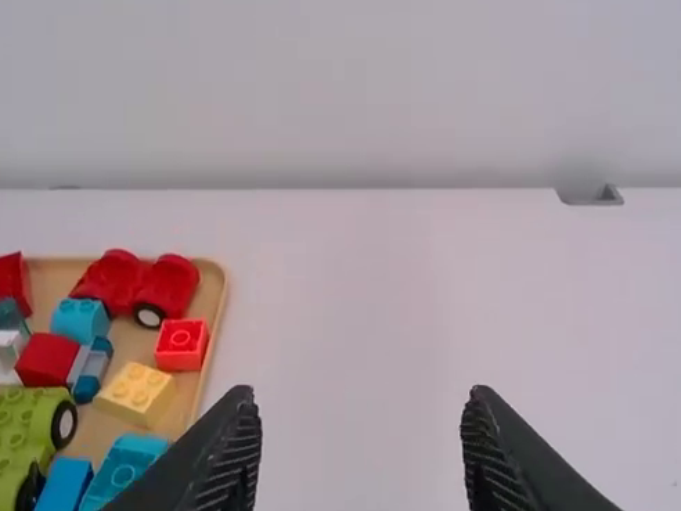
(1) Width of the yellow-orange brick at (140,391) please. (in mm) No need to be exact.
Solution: About 42 millimeters.
